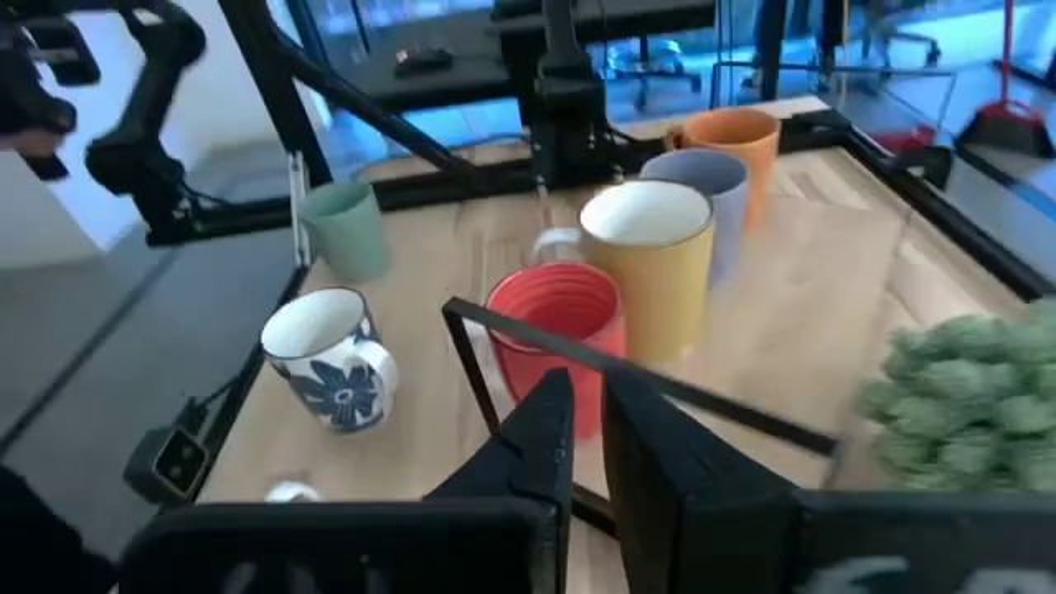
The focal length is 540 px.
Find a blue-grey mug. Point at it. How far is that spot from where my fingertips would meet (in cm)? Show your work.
Where the fingertips would meet: at (590, 388), depth ≈ 10.9 cm
Blue-grey mug: at (710, 170), depth ≈ 46.8 cm
Forward = object depth - fingertip depth = 46.8 - 10.9 = 35.9 cm
Right of the fingertips ≈ 14.0 cm
Down from the fingertips ≈ -12.9 cm
Straight-line distance = √(forward² + right² + down²) = √(35.9² + 14.0² + (-12.9)²) = 40.6 cm
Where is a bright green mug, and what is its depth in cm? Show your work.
Location: (339, 208)
Opposite edges: (332, 183), (356, 281)
Size in pixels = √((356 - 332)² + (281 - 183)²) = 101 px
Actual size ≈ 11.9 cm
Distance = focal length · actual size / size in pixels = 540 · 11.9 / 101 = 63.6 cm
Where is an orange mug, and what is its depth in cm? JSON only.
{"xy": [738, 131], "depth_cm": 53.0}
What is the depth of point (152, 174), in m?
0.72
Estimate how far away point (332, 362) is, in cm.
39.7
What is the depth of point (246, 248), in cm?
253.0
